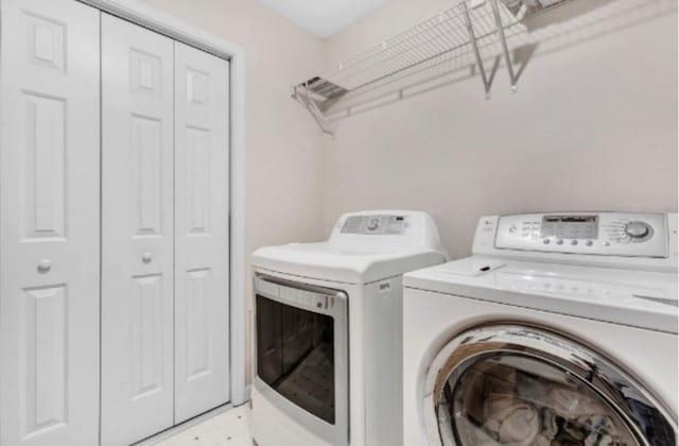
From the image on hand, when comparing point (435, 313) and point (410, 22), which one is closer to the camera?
point (435, 313)

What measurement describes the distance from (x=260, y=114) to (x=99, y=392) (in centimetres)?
153

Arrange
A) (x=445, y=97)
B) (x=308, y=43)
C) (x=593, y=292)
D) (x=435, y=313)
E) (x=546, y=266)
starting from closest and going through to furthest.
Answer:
1. (x=593, y=292)
2. (x=435, y=313)
3. (x=546, y=266)
4. (x=445, y=97)
5. (x=308, y=43)

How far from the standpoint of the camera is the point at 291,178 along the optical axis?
200 centimetres

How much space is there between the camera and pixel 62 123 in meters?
1.24

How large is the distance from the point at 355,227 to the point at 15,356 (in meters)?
1.42

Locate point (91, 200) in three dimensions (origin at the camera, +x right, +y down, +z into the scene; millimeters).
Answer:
(-1016, -94, 1307)

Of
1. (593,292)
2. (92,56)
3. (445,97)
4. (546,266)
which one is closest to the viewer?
(593,292)

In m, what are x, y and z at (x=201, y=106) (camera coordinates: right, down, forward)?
(-0.70, -0.59, 1.62)

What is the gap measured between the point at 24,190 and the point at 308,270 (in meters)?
1.09

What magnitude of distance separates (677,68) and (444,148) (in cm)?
82

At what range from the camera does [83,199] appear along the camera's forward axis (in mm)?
1287

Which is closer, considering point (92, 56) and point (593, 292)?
point (593, 292)

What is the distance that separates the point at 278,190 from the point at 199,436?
130 centimetres

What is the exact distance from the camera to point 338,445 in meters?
1.06

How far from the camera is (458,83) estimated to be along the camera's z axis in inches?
60.7

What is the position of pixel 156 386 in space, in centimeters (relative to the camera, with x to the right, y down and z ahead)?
(-85, 76, 148)

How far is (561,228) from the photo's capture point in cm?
111

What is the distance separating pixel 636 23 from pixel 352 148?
1.33 m

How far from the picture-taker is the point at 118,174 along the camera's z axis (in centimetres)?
137

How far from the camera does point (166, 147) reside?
4.92ft

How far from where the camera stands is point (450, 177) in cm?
158

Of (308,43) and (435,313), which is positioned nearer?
(435,313)
